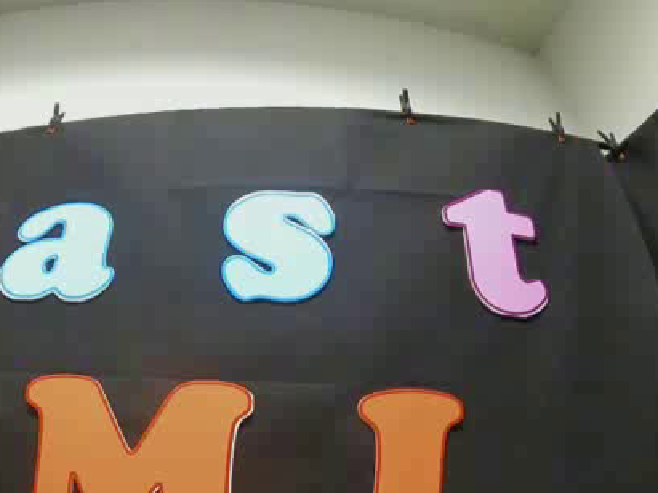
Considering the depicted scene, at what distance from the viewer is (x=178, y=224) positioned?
2.880 feet

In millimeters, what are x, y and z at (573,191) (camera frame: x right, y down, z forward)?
(527, -170, 1048)

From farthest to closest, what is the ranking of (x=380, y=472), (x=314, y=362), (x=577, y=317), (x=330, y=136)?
(x=330, y=136), (x=577, y=317), (x=314, y=362), (x=380, y=472)

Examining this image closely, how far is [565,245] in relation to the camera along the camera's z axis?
0.95 m

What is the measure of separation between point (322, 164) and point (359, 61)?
2.283 feet

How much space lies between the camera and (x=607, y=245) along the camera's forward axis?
964 millimetres

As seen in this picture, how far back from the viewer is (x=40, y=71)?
1.34m

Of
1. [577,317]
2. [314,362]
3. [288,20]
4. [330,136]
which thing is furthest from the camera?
[288,20]

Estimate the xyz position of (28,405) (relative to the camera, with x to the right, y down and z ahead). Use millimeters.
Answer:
(-447, 256, 653)

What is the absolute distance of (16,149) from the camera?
98.5 centimetres

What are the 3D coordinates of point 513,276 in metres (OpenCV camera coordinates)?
(0.323, 0.041, 0.886)

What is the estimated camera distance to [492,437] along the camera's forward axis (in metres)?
0.70

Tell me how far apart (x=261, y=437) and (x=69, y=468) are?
28.3cm

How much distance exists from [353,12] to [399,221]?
1241mm

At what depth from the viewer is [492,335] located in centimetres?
80.7

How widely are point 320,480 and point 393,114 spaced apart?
85.4 centimetres

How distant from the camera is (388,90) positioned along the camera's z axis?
1404 mm

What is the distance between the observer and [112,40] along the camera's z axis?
1.47 meters

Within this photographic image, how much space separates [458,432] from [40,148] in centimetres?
100.6

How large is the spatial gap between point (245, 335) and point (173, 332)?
0.11m

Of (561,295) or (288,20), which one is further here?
(288,20)

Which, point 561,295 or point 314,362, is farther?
point 561,295

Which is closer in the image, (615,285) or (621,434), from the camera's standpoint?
(621,434)
